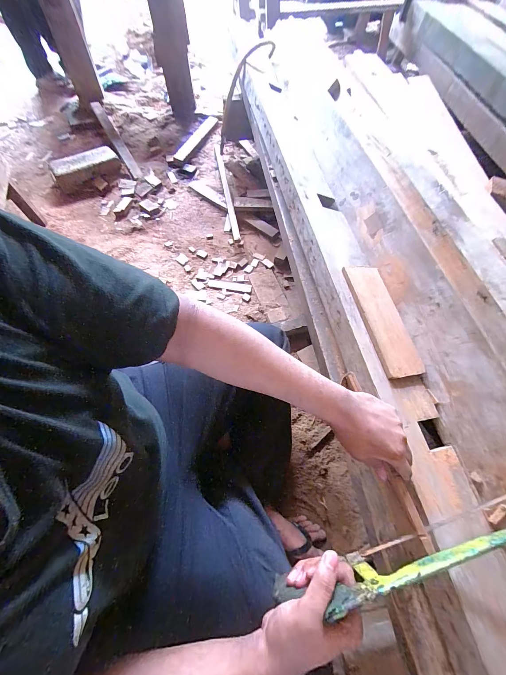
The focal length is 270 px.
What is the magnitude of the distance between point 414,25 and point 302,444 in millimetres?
1854

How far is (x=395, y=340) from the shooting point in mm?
552

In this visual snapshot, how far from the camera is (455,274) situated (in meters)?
0.578

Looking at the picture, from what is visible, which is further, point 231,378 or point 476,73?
point 476,73

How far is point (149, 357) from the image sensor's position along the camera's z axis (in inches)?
12.04

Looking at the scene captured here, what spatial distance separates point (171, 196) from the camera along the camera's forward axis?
1222mm

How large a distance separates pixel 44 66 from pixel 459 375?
2520 millimetres

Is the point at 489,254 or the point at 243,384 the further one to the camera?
the point at 489,254

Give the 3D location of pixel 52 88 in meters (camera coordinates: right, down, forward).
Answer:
(-1.164, -1.441, 1.569)

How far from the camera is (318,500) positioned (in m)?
0.697

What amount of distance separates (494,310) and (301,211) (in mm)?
460

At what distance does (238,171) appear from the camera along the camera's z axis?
4.260ft

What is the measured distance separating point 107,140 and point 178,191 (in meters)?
0.524

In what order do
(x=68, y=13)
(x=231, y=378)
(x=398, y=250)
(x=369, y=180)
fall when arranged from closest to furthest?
1. (x=231, y=378)
2. (x=398, y=250)
3. (x=369, y=180)
4. (x=68, y=13)

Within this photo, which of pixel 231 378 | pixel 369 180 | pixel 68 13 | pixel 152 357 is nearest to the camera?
pixel 152 357

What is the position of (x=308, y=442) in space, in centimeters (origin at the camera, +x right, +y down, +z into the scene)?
(15.3, 29.1, 75.2)

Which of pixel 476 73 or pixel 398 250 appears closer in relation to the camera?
pixel 398 250

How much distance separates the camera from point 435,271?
21.94 inches

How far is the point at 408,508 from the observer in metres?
0.358

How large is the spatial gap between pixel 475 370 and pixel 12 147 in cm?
211.1

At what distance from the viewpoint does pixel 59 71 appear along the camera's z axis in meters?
1.624

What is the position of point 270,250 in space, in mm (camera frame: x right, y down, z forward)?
(66, -338, 1052)

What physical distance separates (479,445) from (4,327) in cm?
66.3
